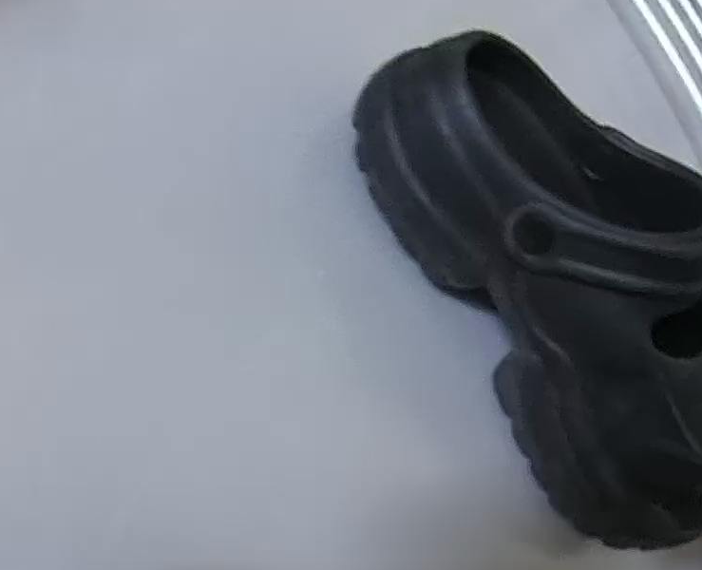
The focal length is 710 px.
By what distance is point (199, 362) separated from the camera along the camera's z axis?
26.4 centimetres

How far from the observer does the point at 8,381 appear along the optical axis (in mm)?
223

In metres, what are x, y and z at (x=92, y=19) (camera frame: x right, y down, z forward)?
(-0.115, -0.130, 0.291)

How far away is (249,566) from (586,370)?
16.3cm

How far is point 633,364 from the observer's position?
27.1 centimetres

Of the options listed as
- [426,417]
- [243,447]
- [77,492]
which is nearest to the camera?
[77,492]

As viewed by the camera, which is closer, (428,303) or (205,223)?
(205,223)

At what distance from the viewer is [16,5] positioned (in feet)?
0.90

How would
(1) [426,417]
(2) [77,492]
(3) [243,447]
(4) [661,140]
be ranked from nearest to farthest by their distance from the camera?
(2) [77,492] < (3) [243,447] < (1) [426,417] < (4) [661,140]

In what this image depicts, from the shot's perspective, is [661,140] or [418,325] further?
[661,140]

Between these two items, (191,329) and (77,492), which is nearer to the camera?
(77,492)

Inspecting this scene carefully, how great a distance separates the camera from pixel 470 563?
0.992ft

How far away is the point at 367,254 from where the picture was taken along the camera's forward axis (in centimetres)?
32.5

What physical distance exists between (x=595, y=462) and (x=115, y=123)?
0.841 ft

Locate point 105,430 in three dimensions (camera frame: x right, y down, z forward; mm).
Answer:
(-90, 53, 236)

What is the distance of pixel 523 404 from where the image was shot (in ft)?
1.01

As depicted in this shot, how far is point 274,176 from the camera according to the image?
0.31m

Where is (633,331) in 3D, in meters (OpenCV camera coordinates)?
(0.118, 0.015, 0.269)

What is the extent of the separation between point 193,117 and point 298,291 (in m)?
0.09

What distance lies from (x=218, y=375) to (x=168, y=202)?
77 mm

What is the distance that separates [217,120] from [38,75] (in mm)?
84

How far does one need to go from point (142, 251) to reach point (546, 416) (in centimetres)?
19.1

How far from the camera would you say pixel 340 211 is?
0.33 meters
